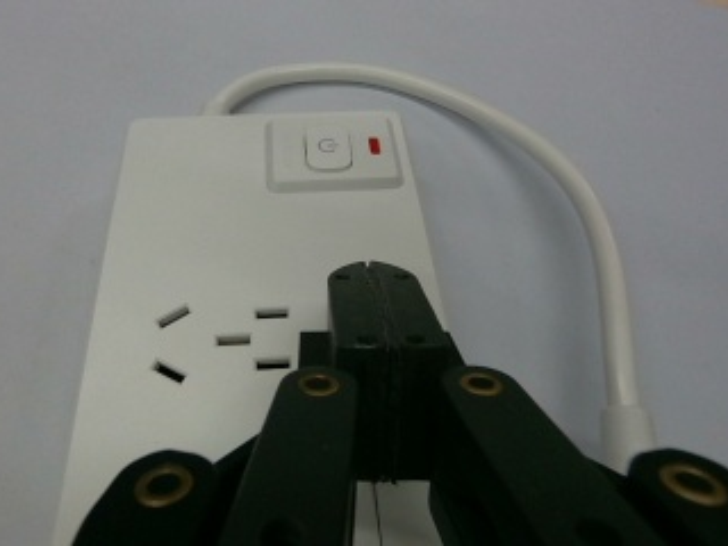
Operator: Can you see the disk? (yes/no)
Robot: no
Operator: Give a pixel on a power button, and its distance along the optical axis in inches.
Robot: column 331, row 151, 5.7 inches
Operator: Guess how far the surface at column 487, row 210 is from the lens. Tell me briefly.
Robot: It's about 6.9 inches away.
